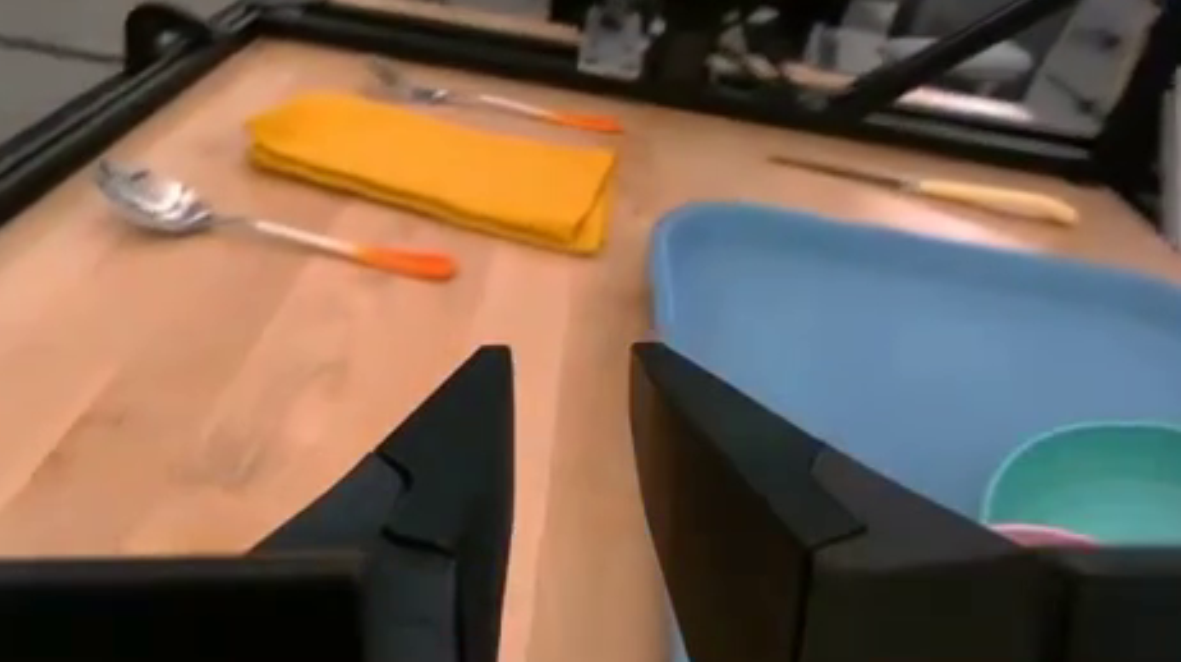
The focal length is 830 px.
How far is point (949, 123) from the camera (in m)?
0.696
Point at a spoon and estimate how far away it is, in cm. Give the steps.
Position in the image: (159, 205)
Edge pixels: (101, 187), (431, 281)
Size in pixels = sqrt((431 - 101)^2 + (281 - 187)^2) = 343 px
Real size ≈ 18.5 cm
Distance = focal length * real size / size in pixels = 830 * 18.5 / 343 = 44.8 cm
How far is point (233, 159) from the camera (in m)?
0.528
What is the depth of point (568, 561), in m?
0.300
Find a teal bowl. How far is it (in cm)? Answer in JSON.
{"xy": [1136, 484], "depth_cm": 34.5}
